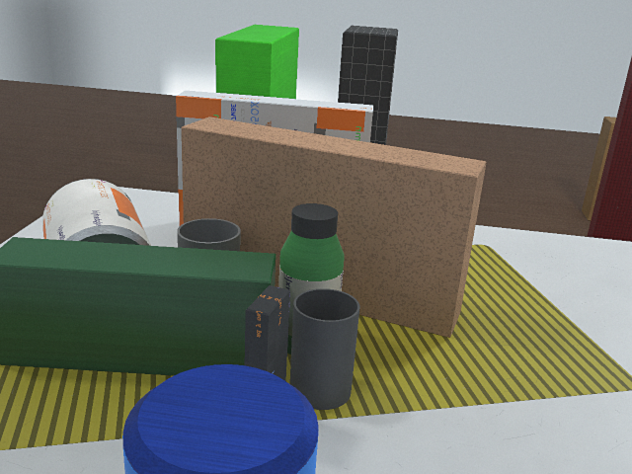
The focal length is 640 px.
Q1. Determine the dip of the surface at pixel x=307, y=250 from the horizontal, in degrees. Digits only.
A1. 66

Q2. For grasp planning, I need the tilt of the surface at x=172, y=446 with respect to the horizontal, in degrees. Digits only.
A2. 0

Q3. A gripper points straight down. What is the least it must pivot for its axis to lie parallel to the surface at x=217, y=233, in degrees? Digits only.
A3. 1

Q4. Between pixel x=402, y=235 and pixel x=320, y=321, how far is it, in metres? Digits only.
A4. 0.12

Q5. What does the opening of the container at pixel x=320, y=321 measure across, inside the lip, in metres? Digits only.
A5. 0.04

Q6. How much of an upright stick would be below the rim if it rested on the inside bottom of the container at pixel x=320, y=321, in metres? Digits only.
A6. 0.06

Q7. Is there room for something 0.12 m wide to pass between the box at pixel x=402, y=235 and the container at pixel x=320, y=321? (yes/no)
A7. no

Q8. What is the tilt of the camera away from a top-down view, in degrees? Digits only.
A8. 67

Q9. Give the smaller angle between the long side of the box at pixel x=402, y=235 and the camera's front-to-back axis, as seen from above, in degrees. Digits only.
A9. 69

